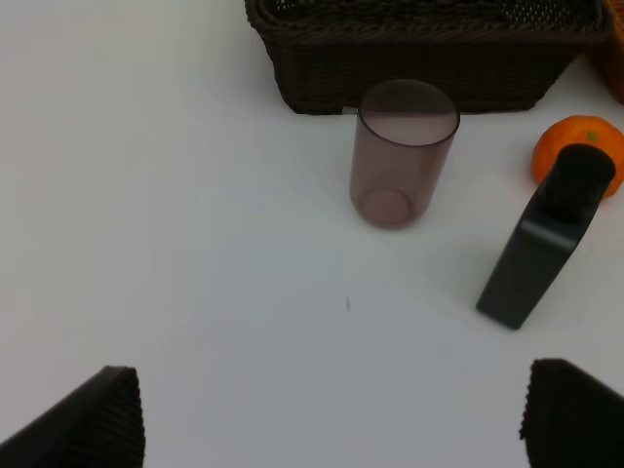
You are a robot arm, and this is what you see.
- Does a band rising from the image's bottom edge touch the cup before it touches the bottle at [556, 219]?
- no
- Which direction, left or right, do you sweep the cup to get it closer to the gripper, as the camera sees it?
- left
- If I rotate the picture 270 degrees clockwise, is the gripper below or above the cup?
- below
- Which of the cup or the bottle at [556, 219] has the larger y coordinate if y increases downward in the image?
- the bottle
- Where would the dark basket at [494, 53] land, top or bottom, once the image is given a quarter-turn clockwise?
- bottom
